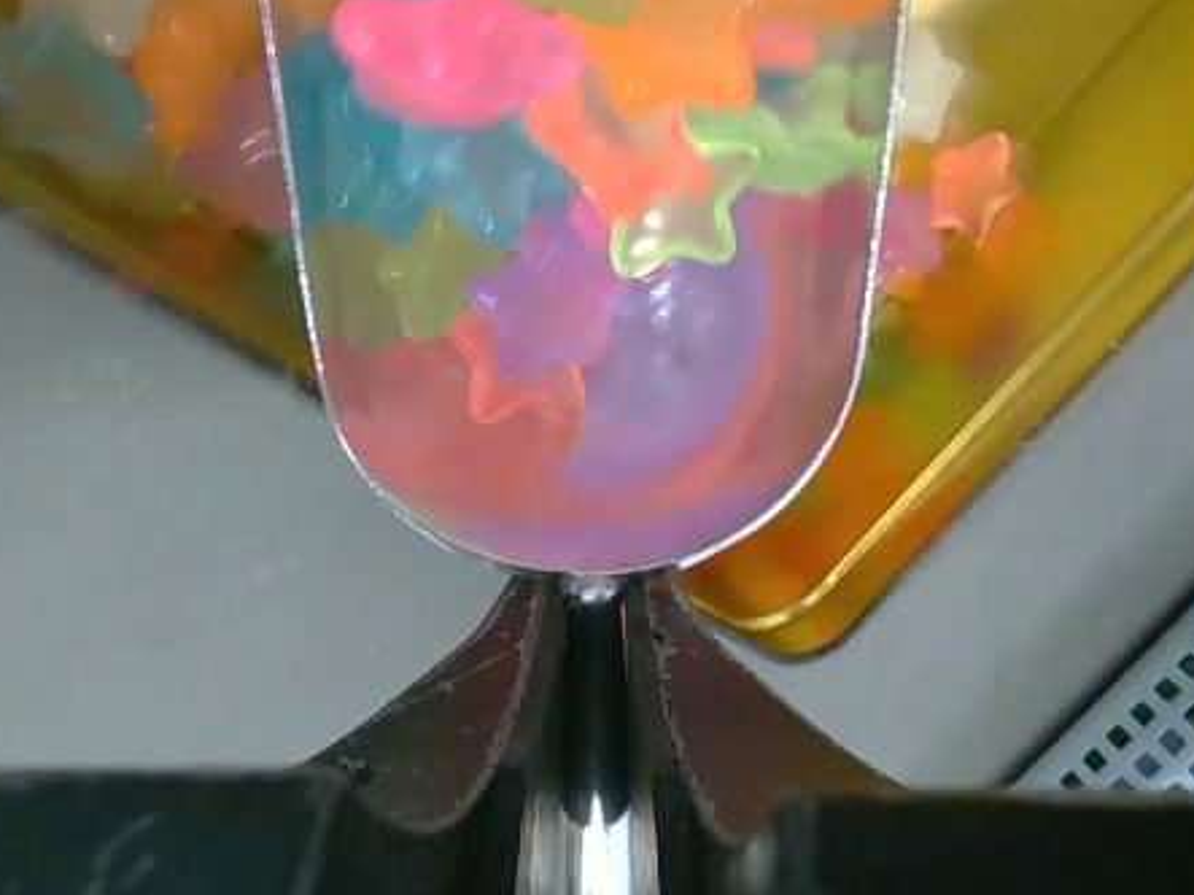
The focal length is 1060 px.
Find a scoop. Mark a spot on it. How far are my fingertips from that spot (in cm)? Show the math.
Where the fingertips would meet: pixel (601, 576), depth ≈ 14.9 cm
Scoop: pixel (588, 106), depth ≈ 10.3 cm
Forward = object depth − fingertip depth = 10.3 − 14.9 = -4.6 cm
Right of the fingertips ≈ 0.0 cm
Down from the fingertips ≈ -5.2 cm
Distance = √(forward² + right² + down²) = √((-4.6)² + 0.0² + (-5.2)²) = 6.9 cm
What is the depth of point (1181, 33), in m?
0.197
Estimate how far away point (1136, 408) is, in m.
0.283
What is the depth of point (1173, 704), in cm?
32.1
